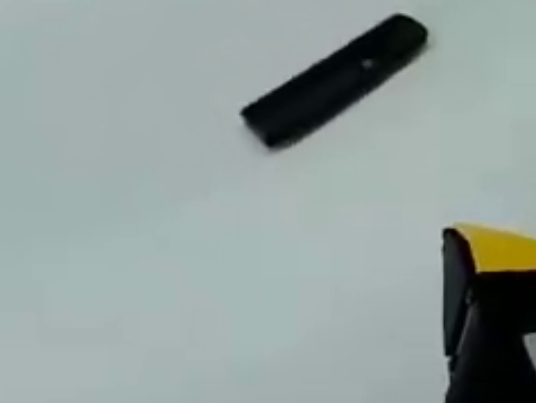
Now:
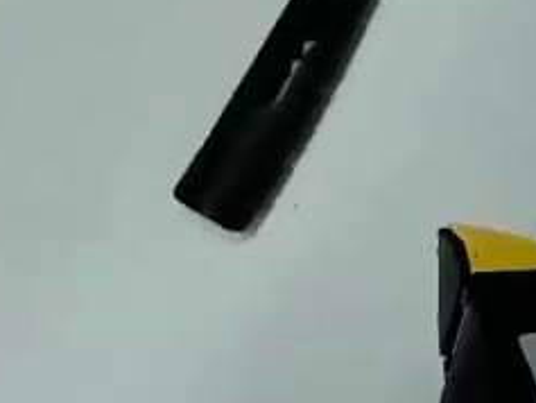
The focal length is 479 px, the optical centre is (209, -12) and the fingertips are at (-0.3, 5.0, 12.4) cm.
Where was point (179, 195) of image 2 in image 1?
[244, 113]
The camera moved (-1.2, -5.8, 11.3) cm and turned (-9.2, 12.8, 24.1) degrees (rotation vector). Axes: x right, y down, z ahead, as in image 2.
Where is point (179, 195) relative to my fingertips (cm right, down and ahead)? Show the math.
In image 1: (244, 113)
Lens distortion: too large to triangulate
Depth: about 19.6 cm
Right of the camera: about -1.3 cm
Down from the camera: about 9.1 cm
From the fingertips = (right, down, depth) - fingertips = (-1.3, 9.1, 19.6) - (-0.3, 5.0, 12.4) = (-1.0, 4.1, 7.2) cm
Would the fingertips close on that exact spot? no
